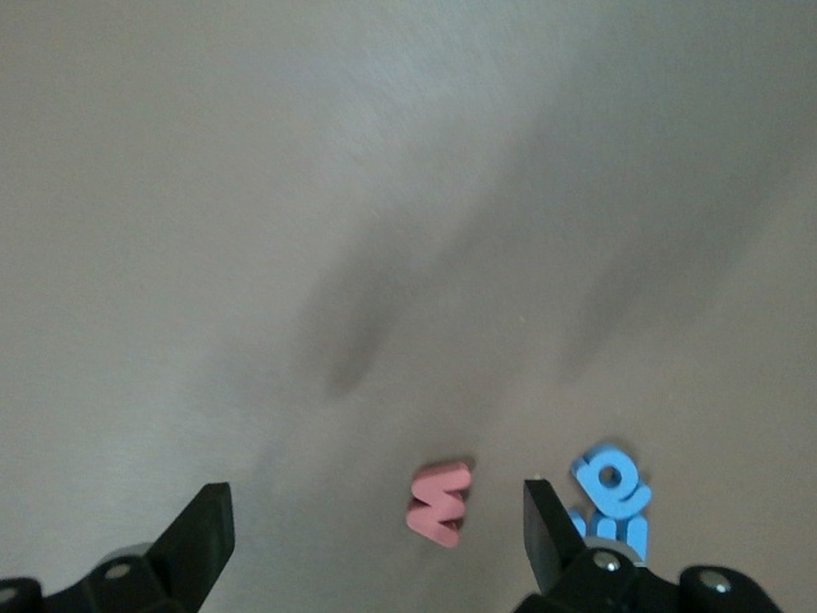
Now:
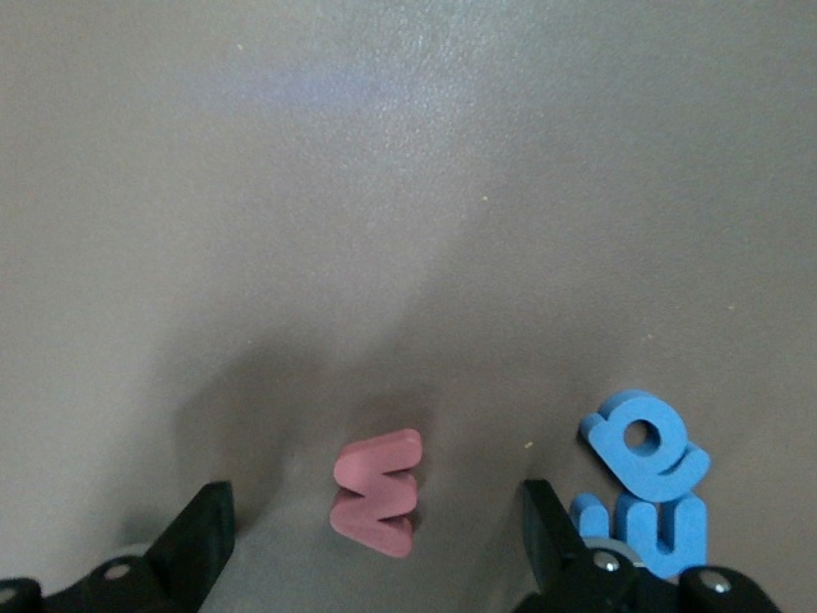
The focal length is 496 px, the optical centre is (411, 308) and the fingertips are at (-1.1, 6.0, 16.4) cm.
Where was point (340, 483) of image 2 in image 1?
[415, 496]
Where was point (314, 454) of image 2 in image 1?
[398, 476]
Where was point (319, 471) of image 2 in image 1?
[400, 488]
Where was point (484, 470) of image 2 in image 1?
[508, 492]
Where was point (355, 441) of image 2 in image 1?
[426, 469]
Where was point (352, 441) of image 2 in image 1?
[424, 469]
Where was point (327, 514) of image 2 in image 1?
[404, 516]
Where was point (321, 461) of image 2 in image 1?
[401, 481]
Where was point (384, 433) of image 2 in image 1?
[445, 465]
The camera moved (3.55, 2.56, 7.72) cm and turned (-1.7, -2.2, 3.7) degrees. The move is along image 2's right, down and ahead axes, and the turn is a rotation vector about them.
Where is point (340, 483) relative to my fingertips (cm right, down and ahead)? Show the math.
In image 1: (415, 496)
Lens distortion: small
Without the rotation = (415, 496) rotated by (1.7, 2.2, -3.7) degrees = (445, 478)
Parallax in x = 445 - 340 = 105 px
Pixels from centre = 445 - 411 = 34 px
Depth = (focal length * move right - pixels from centre * move ahead) / parallax = (496 * 3.55 - 34 * 7.72) / 105 = (1760.8 - 262.48) / 105 = 1498.32 / 105 = 14.3 cm
Right of the camera = (x - centre x) * depth / focal length = (340 - 411) * 14.3 / 496 = -2.0 cm
Down from the camera = (y - centre y) * depth / focal length = (483 - 308) * 14.3 / 496 = 5.0 cm
Offset = (right, down, depth) - fingertips = (-2.0, 5.0, 14.3) - (-1.1, 6.0, 16.4) = (-0.9, -1.0, -2.1) cm
Would the fingertips close on that exact spot? maybe
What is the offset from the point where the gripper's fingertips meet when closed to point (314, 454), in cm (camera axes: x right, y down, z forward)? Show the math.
In image 1: (398, 476)
Lens distortion: small
Without the rotation = (398, 476) rotated by (1.7, 2.2, -3.7) degrees = (427, 460)
Parallax in x = 427 - 314 = 113 px
Pixels from centre = 427 - 411 = 16 px
Depth = (focal length * move right - pixels from centre * move ahead) / parallax = (496 * 3.55 - 16 * 7.72) / 113 = (1760.8 - 123.52) / 113 = 1637.28 / 113 = 14.5 cm
Right of the camera = (x - centre x) * depth / focal length = (314 - 411) * 14.5 / 496 = -2.8 cm
Down from the camera = (y - centre y) * depth / focal length = (454 - 308) * 14.5 / 496 = 4.3 cm
Offset = (right, down, depth) - fingertips = (-2.8, 4.3, 14.5) - (-1.1, 6.0, 16.4) = (-1.7, -1.7, -1.9) cm
Would the fingertips close on that exact spot? no
